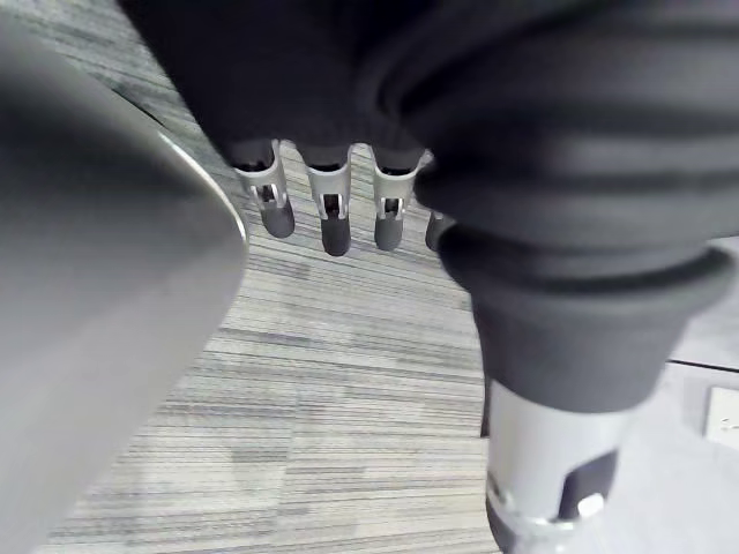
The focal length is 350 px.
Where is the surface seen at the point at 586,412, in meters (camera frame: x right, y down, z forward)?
(0.040, 0.024, 0.067)

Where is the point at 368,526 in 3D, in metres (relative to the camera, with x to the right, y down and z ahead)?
(-0.018, 0.444, 0.652)

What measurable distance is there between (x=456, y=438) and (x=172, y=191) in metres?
0.71

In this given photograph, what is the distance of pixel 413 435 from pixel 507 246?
681 mm

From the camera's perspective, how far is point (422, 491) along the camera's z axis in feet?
2.27

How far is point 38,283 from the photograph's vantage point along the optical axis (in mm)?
112

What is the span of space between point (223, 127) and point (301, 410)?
55.4 cm

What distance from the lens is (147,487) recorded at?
19.70 inches

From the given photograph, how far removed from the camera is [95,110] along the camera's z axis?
0.12m

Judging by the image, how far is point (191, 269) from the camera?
0.16 metres

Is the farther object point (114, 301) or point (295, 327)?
point (295, 327)

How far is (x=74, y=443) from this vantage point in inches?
5.50

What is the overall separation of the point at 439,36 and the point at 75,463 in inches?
7.75

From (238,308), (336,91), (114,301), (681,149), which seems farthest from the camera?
(238,308)

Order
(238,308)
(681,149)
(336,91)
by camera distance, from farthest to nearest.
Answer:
(238,308), (336,91), (681,149)

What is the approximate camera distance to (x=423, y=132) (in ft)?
0.20

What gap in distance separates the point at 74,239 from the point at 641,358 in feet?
0.53

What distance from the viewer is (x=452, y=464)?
71.6 cm

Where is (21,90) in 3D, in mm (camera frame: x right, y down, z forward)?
(-106, -59, 102)

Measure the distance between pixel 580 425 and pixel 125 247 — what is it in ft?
0.51

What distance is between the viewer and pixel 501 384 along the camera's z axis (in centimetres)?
7.5

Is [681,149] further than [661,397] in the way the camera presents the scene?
No

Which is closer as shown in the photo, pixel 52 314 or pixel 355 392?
pixel 52 314
